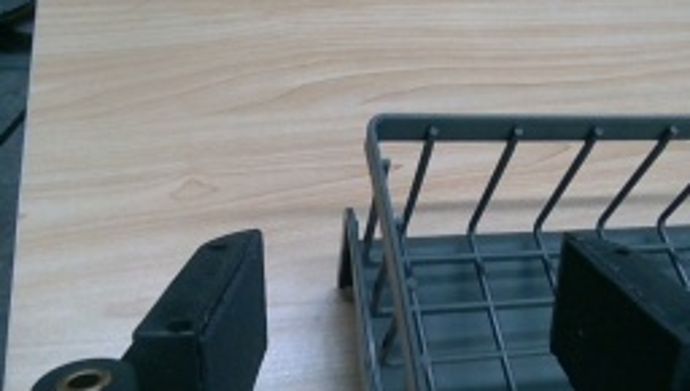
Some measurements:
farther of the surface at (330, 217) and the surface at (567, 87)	The surface at (567, 87)
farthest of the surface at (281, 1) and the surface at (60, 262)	The surface at (281, 1)
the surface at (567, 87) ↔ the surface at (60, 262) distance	11.4 inches
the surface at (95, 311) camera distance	9.1 inches
